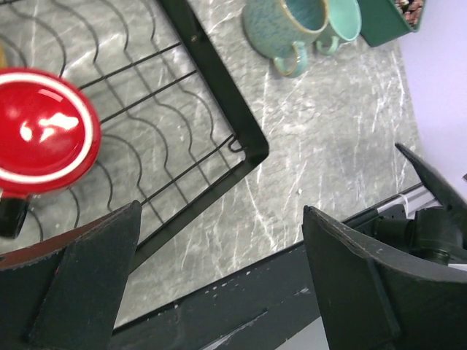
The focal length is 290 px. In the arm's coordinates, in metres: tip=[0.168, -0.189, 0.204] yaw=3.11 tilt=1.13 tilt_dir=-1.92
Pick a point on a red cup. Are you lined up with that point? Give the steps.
Red cup: pixel (49, 120)
Going straight down, the gripper lands at: (128, 215)
Error right in the image ≈ -0.081 m
Error up in the image ≈ 0.058 m
Image right, in the arm's axes = (cos(yaw), sin(yaw)) = (cos(3.11), sin(3.11)) = (-1.000, 0.032)
Image up, in the arm's axes = (-sin(yaw), cos(yaw)) = (-0.032, -1.000)
Move = error right · image right + error up · image up = -0.081 · (-1.000, 0.032) + 0.058 · (-0.032, -1.000) = (0.079, -0.061) m
Target = tip + move = (0.168, -0.189) + (0.079, -0.061) = (0.247, -0.250) m
Distance to move = √(0.079² + (-0.061)²) = 0.100 m
Lined up (within 0.02 m)? 0.100 ≥ 0.02, so no
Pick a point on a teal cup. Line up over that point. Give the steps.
Teal cup: pixel (279, 27)
Going straight down, the gripper lands at: (128, 215)
Error right in the image ≈ 0.154 m
Error up in the image ≈ 0.243 m
Image right, in the arm's axes = (cos(yaw), sin(yaw)) = (cos(3.11), sin(3.11)) = (-1.000, 0.032)
Image up, in the arm's axes = (-sin(yaw), cos(yaw)) = (-0.032, -1.000)
Move = error right · image right + error up · image up = 0.154 · (-1.000, 0.032) + 0.243 · (-0.032, -1.000) = (-0.162, -0.238) m
Target = tip + move = (0.168, -0.189) + (-0.162, -0.238) = (0.006, -0.427) m
Distance to move = √((-0.162)² + (-0.238)²) = 0.288 m
Lined up before the move (within 0.02 m)? 0.288 ≥ 0.02, so no
